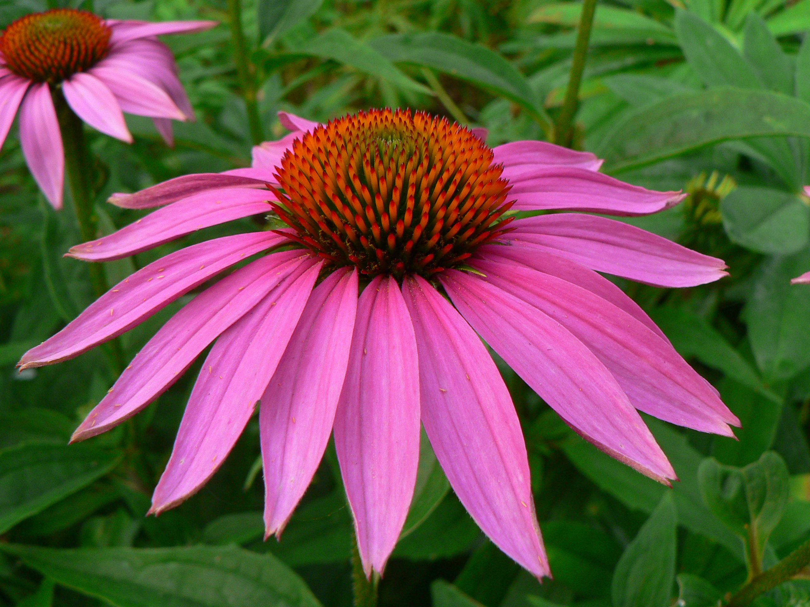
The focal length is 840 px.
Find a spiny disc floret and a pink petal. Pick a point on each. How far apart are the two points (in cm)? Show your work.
Spiny disc floret: pixel (391, 192), depth ≈ 14.6 cm
Pink petal: pixel (473, 427), depth ≈ 11.6 cm
Difference in the image plane ≈ 3.9 cm
Depth difference = 14.6 - 11.6 = 3.0 cm
Total distance = √(difference in the image plane² + depth difference²) = √(3.9² + 3.0²) = 4.9 cm
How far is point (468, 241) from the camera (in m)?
0.144
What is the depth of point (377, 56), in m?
0.202
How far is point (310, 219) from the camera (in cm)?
14.3
